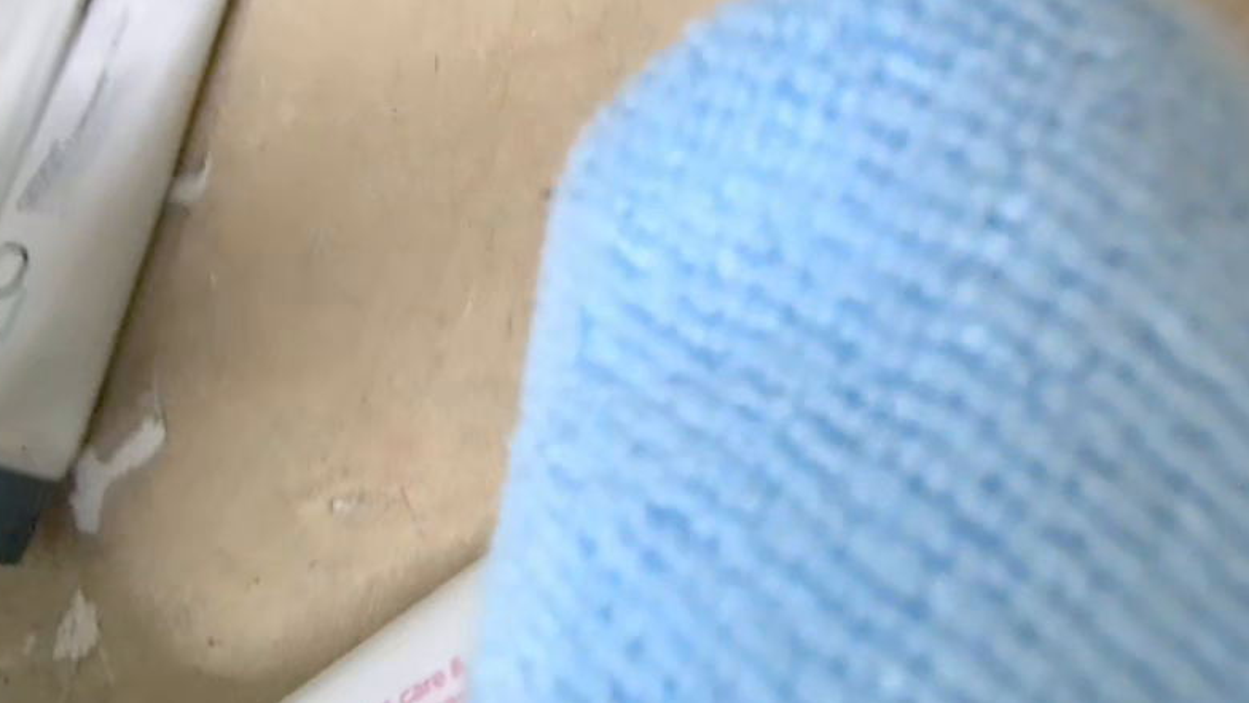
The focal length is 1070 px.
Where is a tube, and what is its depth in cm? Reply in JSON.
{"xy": [45, 297], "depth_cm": 23.8}
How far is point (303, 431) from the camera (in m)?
0.224
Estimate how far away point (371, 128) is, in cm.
23.6
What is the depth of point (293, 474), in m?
0.222
